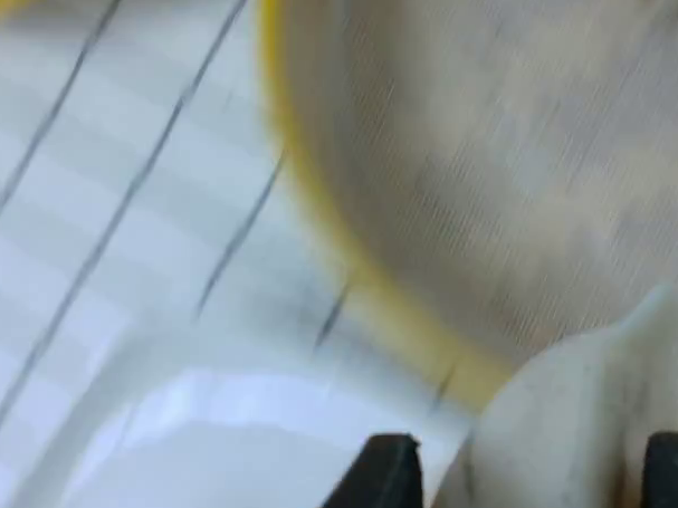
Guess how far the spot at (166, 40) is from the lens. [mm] Close to 403 millimetres.
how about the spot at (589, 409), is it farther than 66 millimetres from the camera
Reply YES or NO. YES.
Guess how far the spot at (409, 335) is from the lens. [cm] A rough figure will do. 28 centimetres or so.
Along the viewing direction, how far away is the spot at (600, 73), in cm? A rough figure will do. The camera is 31 centimetres from the spot at (600, 73).
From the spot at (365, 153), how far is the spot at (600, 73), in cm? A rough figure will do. 8 centimetres
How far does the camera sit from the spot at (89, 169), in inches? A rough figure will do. Somewhere near 16 inches.
